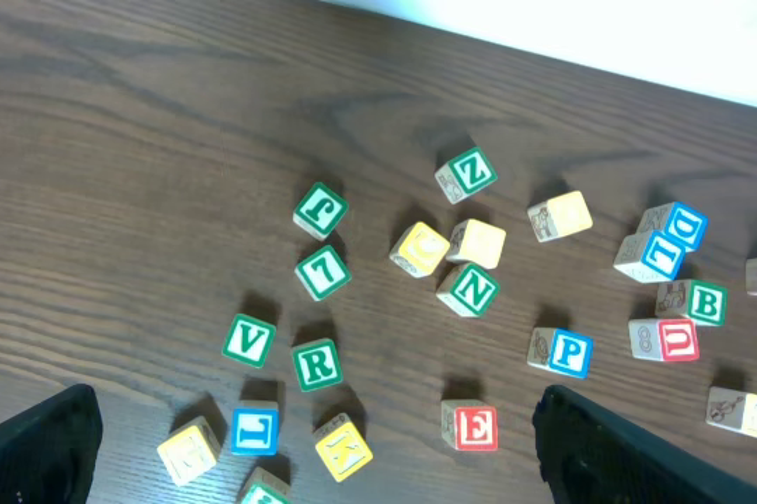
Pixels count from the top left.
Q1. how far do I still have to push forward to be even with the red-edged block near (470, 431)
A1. Roughly 161 millimetres ahead of the tips.

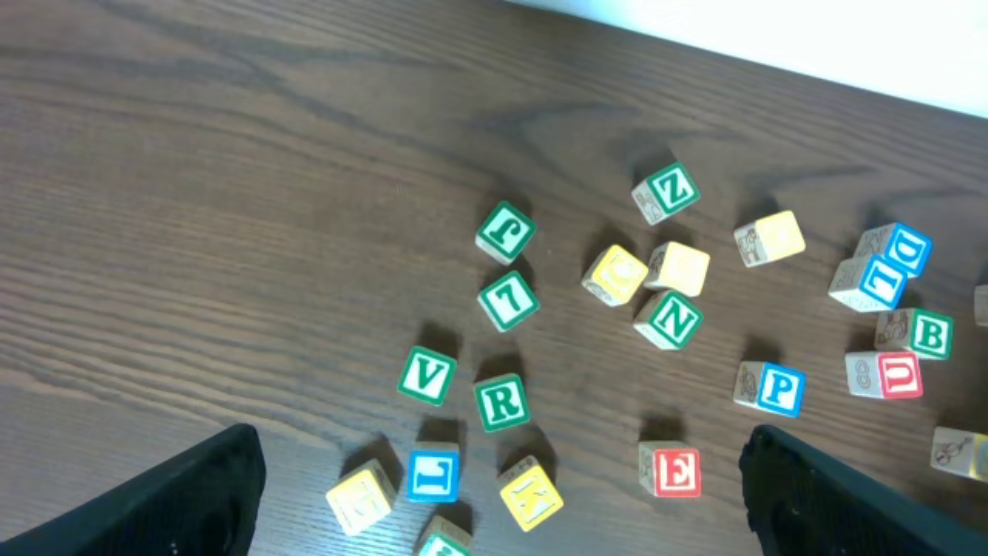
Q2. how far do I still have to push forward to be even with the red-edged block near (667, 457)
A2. Roughly 167 millimetres ahead of the tips.

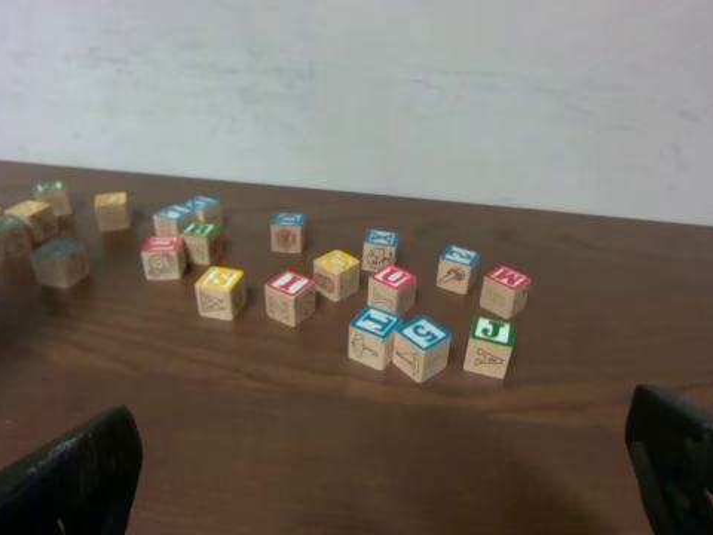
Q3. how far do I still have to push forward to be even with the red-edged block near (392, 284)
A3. Roughly 278 millimetres ahead of the tips.

